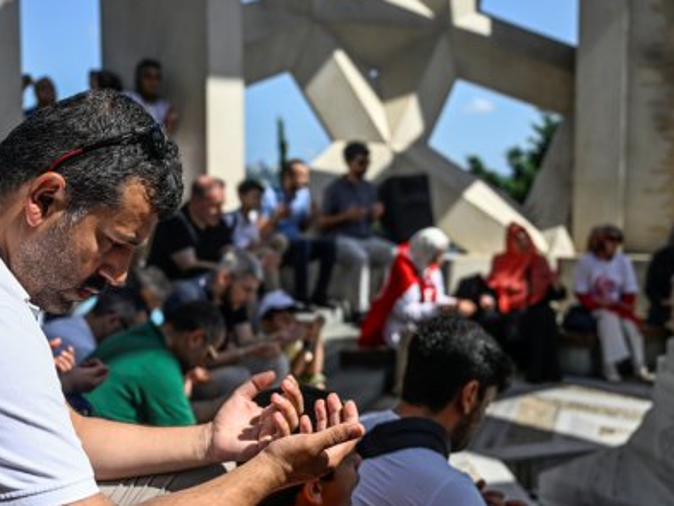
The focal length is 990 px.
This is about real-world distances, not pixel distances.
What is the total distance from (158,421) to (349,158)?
5.27m

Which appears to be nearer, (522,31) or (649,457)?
(649,457)

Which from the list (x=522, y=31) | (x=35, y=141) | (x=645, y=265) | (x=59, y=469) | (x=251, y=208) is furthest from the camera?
(x=522, y=31)

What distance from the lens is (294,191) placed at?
830 centimetres

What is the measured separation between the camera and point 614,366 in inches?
342

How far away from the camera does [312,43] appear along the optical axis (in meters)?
12.8

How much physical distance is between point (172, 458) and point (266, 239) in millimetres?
5616

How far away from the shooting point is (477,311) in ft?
27.6

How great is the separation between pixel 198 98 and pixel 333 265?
1.86 metres

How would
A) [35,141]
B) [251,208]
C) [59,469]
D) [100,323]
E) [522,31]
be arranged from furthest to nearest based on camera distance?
1. [522,31]
2. [251,208]
3. [100,323]
4. [35,141]
5. [59,469]

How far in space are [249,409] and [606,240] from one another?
7.33m

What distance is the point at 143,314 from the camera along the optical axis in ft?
17.3

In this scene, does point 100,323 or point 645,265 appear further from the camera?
point 645,265

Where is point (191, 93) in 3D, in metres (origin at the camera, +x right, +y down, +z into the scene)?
(-1.21, -1.33, 8.16)

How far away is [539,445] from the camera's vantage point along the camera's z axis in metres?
6.21

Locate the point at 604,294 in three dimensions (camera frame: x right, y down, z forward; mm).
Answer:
(2365, 365, 8848)

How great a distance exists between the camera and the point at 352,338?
27.2 feet

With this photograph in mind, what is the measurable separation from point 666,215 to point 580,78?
2076mm

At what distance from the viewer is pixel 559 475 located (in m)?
5.38

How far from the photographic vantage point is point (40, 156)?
1855 mm

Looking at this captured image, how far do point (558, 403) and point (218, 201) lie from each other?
305 cm

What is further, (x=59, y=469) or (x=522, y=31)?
(x=522, y=31)

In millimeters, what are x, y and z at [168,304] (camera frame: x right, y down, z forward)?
(-862, 264, 5021)
